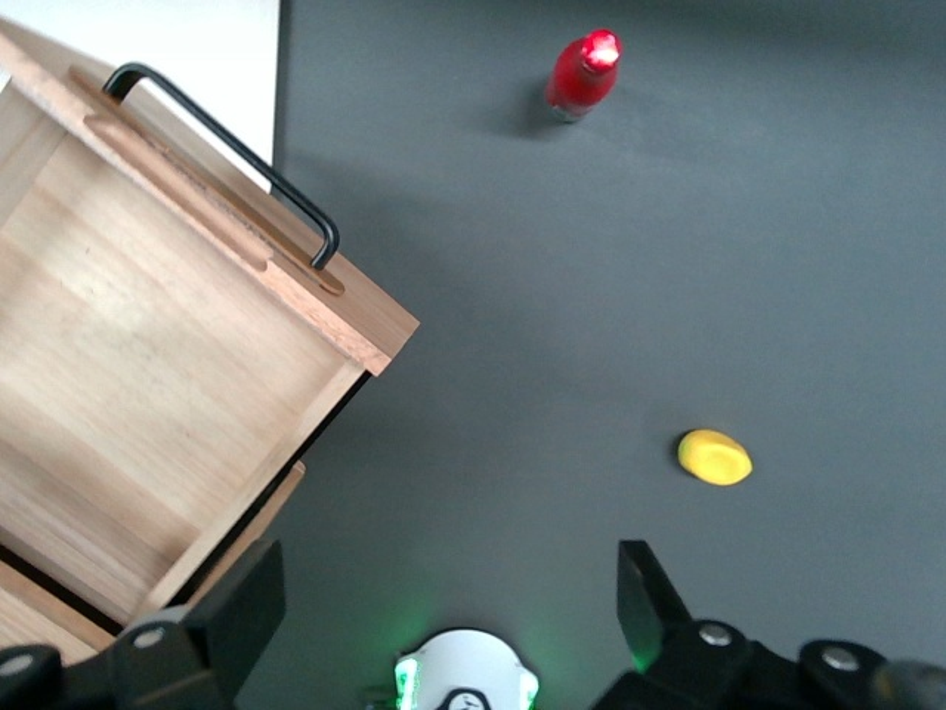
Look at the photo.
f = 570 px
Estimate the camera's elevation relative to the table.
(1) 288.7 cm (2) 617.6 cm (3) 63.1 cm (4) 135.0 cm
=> (3)
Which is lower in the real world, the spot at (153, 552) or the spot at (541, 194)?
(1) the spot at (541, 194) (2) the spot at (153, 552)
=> (1)
